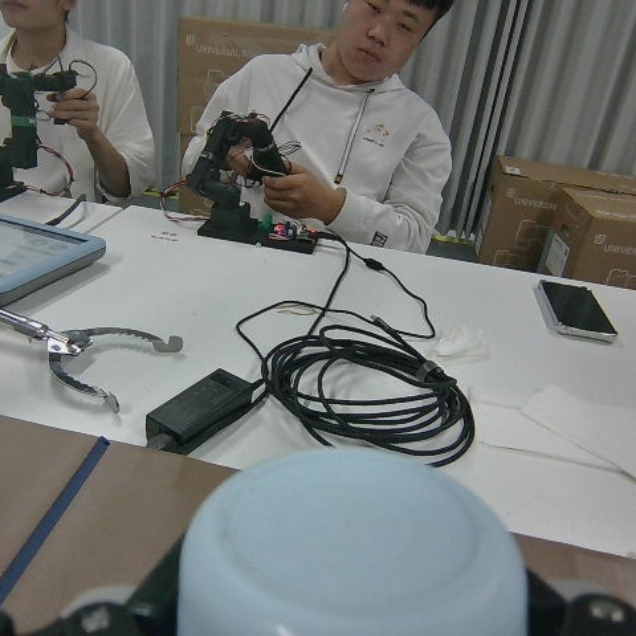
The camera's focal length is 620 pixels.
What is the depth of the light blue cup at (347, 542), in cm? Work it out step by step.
True span ≈ 6.7 cm
Edge pixels: (184, 542), (514, 542)
Span in the image = 514 - 184 = 330 px
Distance = focal length * true span / span in the image = 620 * 6.7 / 330 = 12.6 cm
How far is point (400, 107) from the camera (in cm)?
132.1
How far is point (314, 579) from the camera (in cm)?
11.4
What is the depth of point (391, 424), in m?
0.613
